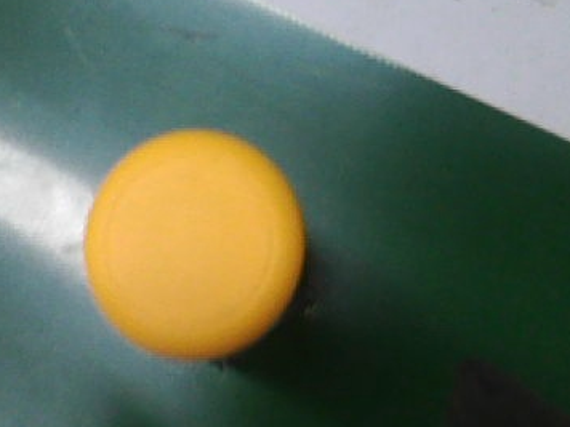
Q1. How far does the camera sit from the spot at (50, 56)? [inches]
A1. 8.5 in

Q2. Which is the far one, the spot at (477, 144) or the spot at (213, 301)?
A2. the spot at (477, 144)

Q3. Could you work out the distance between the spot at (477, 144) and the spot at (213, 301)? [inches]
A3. 4.2 in

